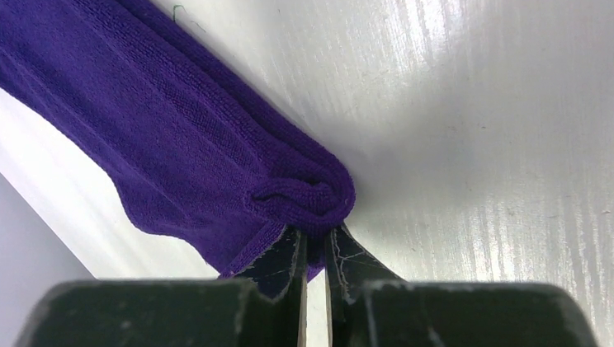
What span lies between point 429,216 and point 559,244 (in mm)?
38

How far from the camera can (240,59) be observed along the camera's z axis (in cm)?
13.1

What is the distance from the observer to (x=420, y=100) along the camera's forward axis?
9.9 cm

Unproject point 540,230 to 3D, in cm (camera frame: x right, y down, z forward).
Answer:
(6.8, 1.7, 10.0)

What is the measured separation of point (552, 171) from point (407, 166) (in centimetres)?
4.0

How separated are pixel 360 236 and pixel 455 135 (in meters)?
0.066

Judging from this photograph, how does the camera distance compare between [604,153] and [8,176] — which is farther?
[8,176]

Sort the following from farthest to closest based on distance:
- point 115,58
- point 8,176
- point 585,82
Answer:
point 8,176, point 115,58, point 585,82

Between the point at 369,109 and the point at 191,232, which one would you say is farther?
the point at 191,232

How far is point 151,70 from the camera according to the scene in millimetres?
151

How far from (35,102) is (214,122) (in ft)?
0.565

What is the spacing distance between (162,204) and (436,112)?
164 mm

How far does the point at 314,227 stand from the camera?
12.8 centimetres

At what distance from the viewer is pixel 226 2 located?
119 mm

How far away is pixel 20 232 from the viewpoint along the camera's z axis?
62.2 centimetres

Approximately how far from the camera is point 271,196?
0.462 ft

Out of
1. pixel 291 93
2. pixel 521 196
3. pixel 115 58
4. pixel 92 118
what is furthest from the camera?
pixel 92 118

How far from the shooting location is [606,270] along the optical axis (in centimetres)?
9.5

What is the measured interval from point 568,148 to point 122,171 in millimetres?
221

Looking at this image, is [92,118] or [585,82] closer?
[585,82]

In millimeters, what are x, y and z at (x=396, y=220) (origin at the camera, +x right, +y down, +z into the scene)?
(34, 18, 132)

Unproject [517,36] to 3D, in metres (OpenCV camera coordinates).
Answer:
(0.047, -0.030, 0.077)

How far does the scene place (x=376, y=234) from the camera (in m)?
0.143
